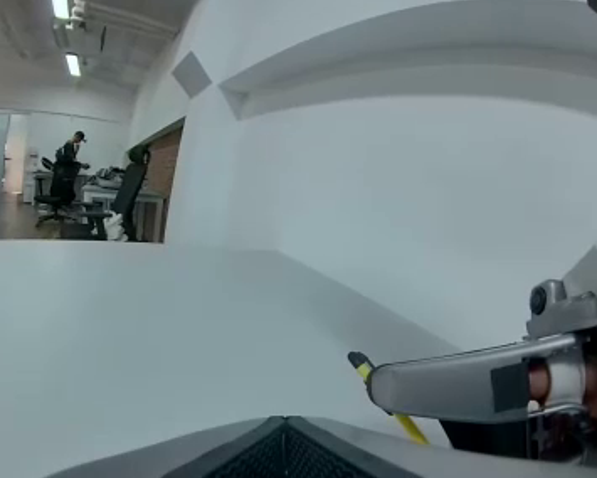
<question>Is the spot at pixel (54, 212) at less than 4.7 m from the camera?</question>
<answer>yes</answer>
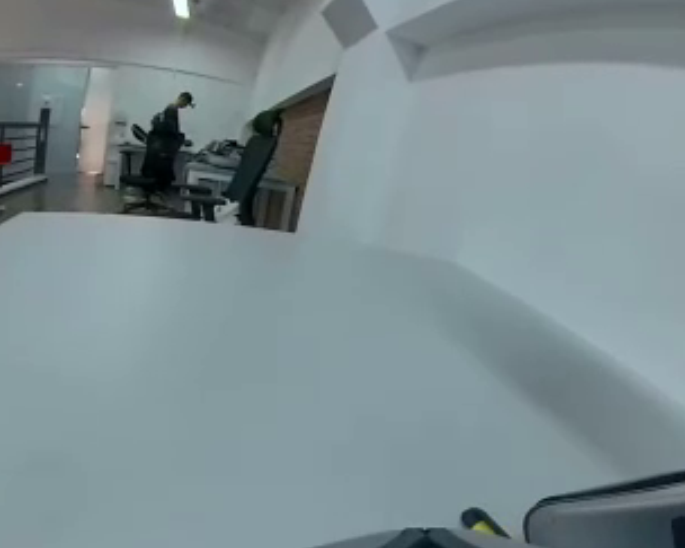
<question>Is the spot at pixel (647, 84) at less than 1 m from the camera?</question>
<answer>yes</answer>
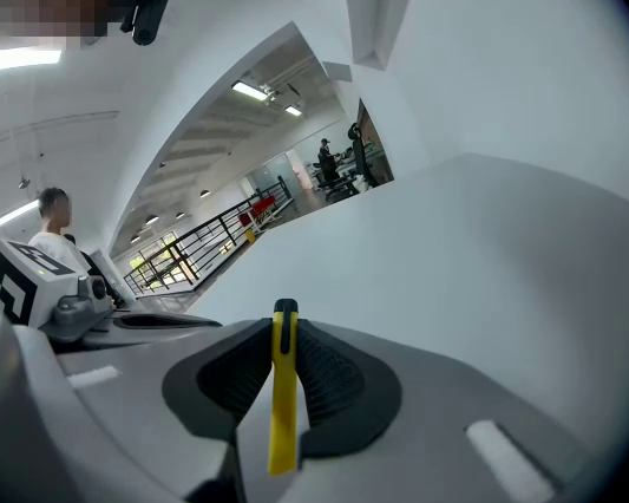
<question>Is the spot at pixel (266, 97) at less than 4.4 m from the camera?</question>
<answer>yes</answer>
